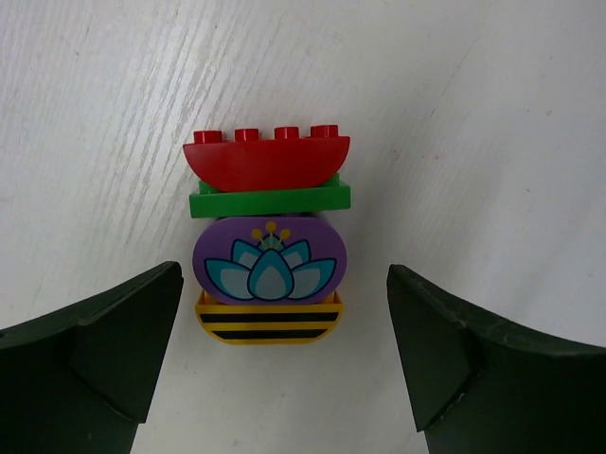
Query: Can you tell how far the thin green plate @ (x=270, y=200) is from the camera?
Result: About 14.7 centimetres from the camera.
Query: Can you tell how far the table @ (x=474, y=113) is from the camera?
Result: About 17.6 centimetres from the camera.
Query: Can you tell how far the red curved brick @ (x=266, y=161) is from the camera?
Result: About 14.2 centimetres from the camera.
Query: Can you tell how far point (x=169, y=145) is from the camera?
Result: About 16.8 centimetres from the camera.
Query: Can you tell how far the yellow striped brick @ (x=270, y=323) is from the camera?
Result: About 16.0 centimetres from the camera.
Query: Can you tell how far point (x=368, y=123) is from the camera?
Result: About 17.3 centimetres from the camera.
